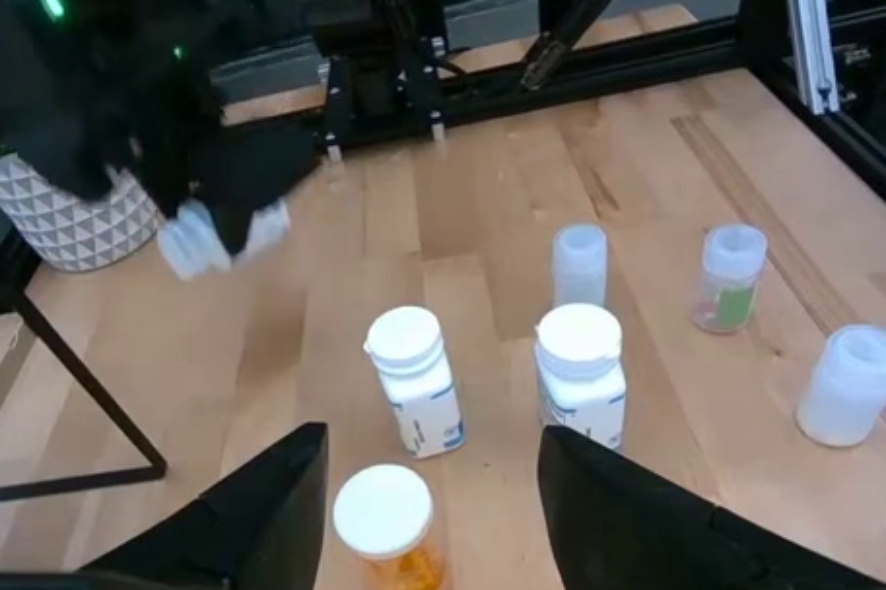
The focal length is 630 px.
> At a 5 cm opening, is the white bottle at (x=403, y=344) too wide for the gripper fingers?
nope
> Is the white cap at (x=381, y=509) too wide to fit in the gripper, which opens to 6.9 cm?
nope
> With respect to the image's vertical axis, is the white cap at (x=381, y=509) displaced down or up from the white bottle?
down
